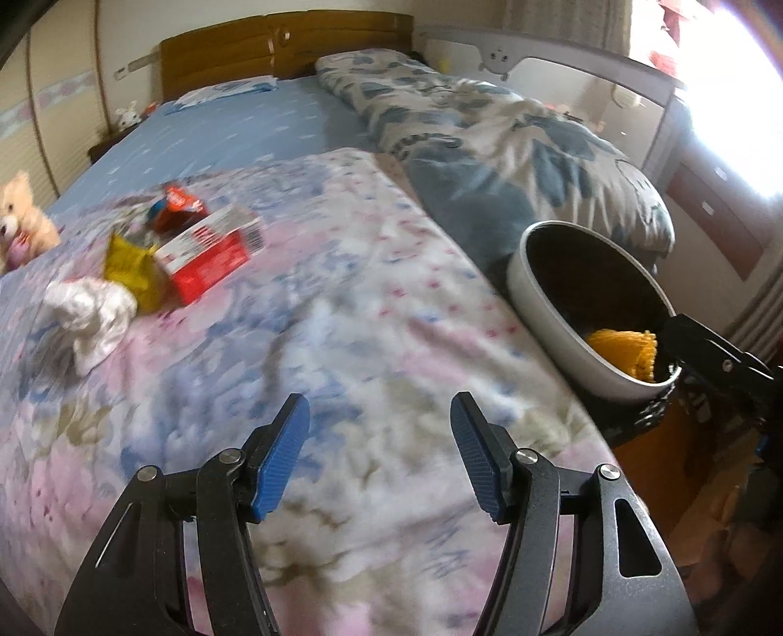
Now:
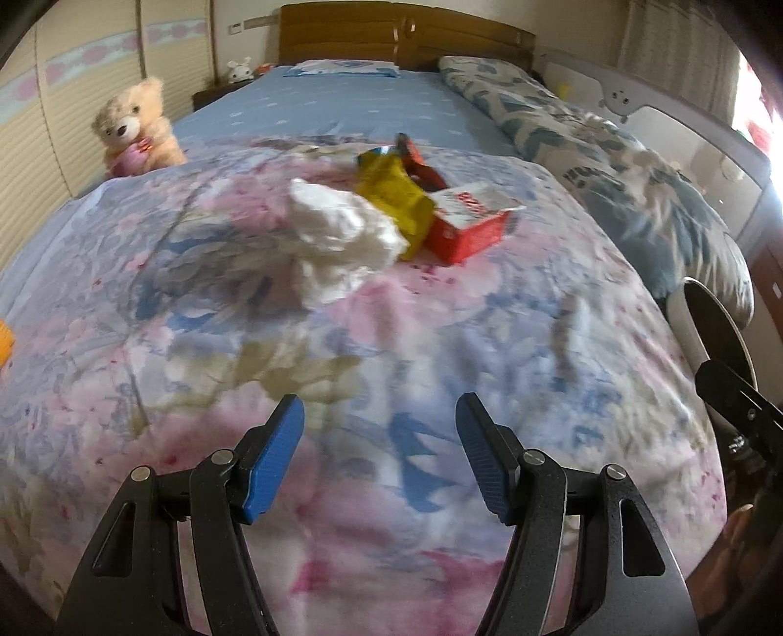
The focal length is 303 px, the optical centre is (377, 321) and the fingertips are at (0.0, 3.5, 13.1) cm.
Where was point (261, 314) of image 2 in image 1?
[70, 382]
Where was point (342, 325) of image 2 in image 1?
[105, 381]
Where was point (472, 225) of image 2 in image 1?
[187, 262]
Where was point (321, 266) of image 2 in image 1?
[87, 339]
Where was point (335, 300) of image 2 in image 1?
[97, 363]
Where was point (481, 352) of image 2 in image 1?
[186, 387]
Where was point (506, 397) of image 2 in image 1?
[202, 428]
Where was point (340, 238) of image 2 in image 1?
[82, 318]
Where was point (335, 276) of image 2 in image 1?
[92, 346]
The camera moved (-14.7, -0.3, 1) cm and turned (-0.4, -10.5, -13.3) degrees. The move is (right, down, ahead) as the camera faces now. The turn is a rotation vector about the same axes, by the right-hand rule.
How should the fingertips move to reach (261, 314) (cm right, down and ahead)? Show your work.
Same point in image 1: (70, 382)
Lens distortion: too large to triangulate
Depth by eye: about 17.0 cm
Right of the camera: about -6.8 cm
Down from the camera: about -0.4 cm
From the fingertips = (right, down, depth) - fingertips = (-6.8, -0.4, 17.0) - (0.0, 3.5, 13.1) = (-6.8, -3.9, 3.9) cm
Between the fingers? no
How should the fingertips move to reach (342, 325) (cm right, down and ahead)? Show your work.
Same point in image 1: (105, 381)
Lens distortion: too large to triangulate
Depth by eye: about 16.8 cm
Right of the camera = (x - centre x) * depth / focal length = (342 - 377) * 16.8 / 303 = -1.9 cm
Down from the camera = (y - centre y) * depth / focal length = (325 - 321) * 16.8 / 303 = 0.2 cm
From the fingertips = (right, down, depth) - fingertips = (-1.9, 0.2, 16.8) - (0.0, 3.5, 13.1) = (-1.9, -3.3, 3.7) cm
Between the fingers? no
